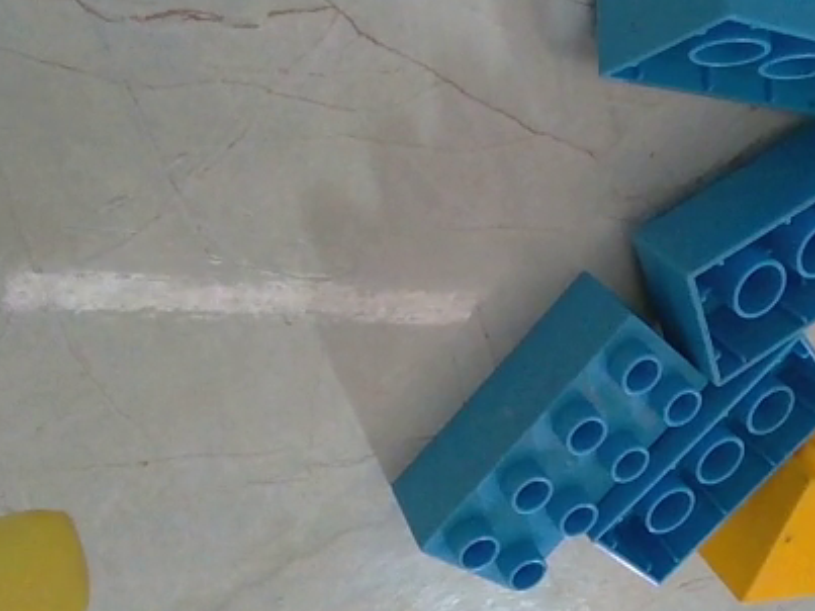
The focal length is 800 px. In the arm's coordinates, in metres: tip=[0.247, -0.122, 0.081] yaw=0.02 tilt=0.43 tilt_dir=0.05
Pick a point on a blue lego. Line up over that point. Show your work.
Blue lego: pixel (749, 1)
Where the gripper would land: (328, 304)
Offset right in the image ≈ 0.056 m
Offset up in the image ≈ 0.055 m
Image right, in the arm's axes = (cos(yaw), sin(yaw)) = (cos(0.02), sin(0.02)) = (1.000, 0.020)
Image up, in the arm's axes = (-sin(yaw), cos(yaw)) = (-0.020, 1.000)
Move = offset right · image right + offset up · image up = 0.056 · (1.000, 0.020) + 0.055 · (-0.020, 1.000) = (0.055, 0.056) m
New position = tip + move = (0.247, -0.122) + (0.055, 0.056) = (0.302, -0.066) m
Length of the move = √(0.055² + 0.056²) = 0.078 m
Already lined up (within 0.02 m)? 0.078 ≥ 0.02, so no
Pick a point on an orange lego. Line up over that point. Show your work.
Orange lego: pixel (783, 547)
Where the gripper would land: (328, 304)
Offset right in the image ≈ 0.096 m
Offset up in the image ≈ -0.074 m
Image right, in the arm's axes = (cos(yaw), sin(yaw)) = (cos(0.02), sin(0.02)) = (1.000, 0.020)
Image up, in the arm's axes = (-sin(yaw), cos(yaw)) = (-0.020, 1.000)
Move = offset right · image right + offset up · image up = 0.096 · (1.000, 0.020) + (-0.074) · (-0.020, 1.000) = (0.097, -0.072) m
New position = tip + move = (0.247, -0.122) + (0.097, -0.072) = (0.344, -0.194) m
Length of the move = √(0.097² + (-0.072)²) = 0.121 m
Already lined up (within 0.02 m)? 0.121 ≥ 0.02, so no
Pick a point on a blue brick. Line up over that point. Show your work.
Blue brick: pixel (712, 472)
Where the gripper would land: (328, 304)
Offset right in the image ≈ 0.080 m
Offset up in the image ≈ -0.053 m
Image right, in the arm's axes = (cos(yaw), sin(yaw)) = (cos(0.02), sin(0.02)) = (1.000, 0.020)
Image up, in the arm's axes = (-sin(yaw), cos(yaw)) = (-0.020, 1.000)
Move = offset right · image right + offset up · image up = 0.080 · (1.000, 0.020) + (-0.053) · (-0.020, 1.000) = (0.081, -0.051) m
New position = tip + move = (0.247, -0.122) + (0.081, -0.051) = (0.328, -0.173) m
Length of the move = √(0.081² + (-0.051)²) = 0.096 m
Already lined up (within 0.02 m)? 0.096 ≥ 0.02, so no
